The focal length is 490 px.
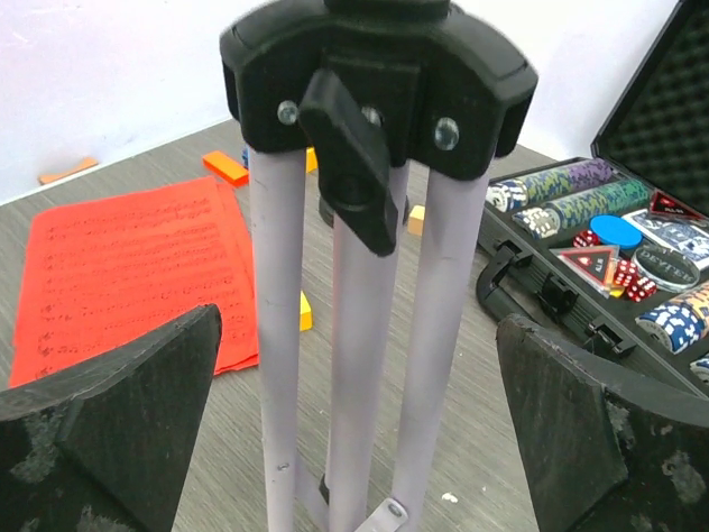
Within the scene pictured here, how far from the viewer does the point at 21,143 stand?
63.7cm

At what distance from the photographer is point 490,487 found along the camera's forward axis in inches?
13.77

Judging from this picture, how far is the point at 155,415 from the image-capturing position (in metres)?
0.11

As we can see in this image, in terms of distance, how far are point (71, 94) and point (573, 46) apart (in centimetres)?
67.6

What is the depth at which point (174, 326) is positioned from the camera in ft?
0.42

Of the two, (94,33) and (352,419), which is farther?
(94,33)

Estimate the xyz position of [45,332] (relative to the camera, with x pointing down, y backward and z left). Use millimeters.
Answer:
(60, -435, 276)

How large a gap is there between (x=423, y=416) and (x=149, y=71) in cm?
72.4

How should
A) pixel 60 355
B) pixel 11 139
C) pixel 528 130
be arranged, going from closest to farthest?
pixel 60 355 < pixel 11 139 < pixel 528 130

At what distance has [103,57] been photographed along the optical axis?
656 millimetres

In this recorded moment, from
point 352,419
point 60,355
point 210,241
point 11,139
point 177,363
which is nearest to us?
point 177,363

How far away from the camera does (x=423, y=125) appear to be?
0.09 metres

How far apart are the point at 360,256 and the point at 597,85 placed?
651 millimetres

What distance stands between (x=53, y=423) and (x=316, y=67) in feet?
0.24

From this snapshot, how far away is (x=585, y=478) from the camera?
90 millimetres

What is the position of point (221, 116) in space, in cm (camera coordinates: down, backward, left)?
(-25.7, -83.8, 22.8)

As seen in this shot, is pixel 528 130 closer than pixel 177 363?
No

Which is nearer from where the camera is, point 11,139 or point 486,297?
point 486,297

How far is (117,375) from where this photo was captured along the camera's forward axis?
3.66 inches

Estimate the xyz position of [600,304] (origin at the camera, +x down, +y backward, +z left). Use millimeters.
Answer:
(33, -408, -210)

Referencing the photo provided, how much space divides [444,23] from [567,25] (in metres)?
0.67

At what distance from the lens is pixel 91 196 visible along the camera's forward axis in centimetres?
59.8

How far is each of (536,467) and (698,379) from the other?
1.074ft
